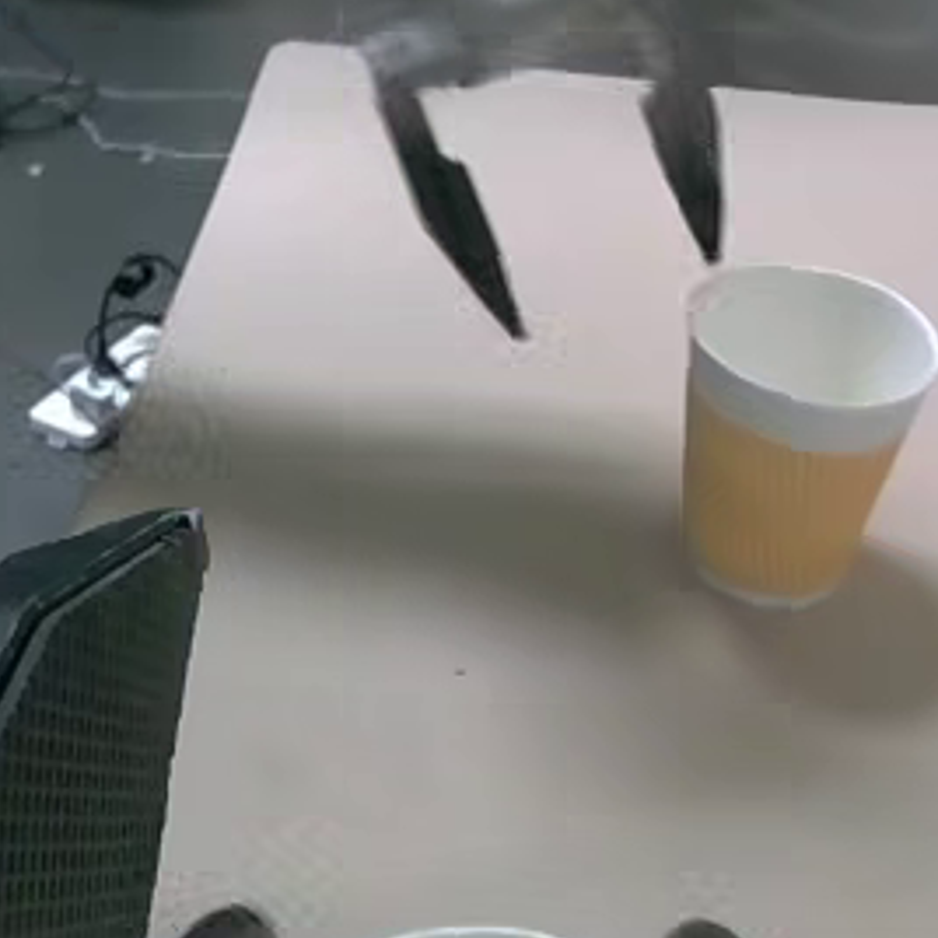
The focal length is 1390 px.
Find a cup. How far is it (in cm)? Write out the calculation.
Pixel: (813, 362)
Edge pixels: (807, 608), (819, 269)
Apparent span = √((819 − 807)² + (608 − 269)²) = 339 px
Real span ≈ 10.2 cm
Distance = focal length × real span / apparent span = 1390 × 10.2 / 339 = 41.8 cm
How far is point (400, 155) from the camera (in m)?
0.38
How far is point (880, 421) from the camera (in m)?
0.37
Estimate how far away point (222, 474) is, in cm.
44.5
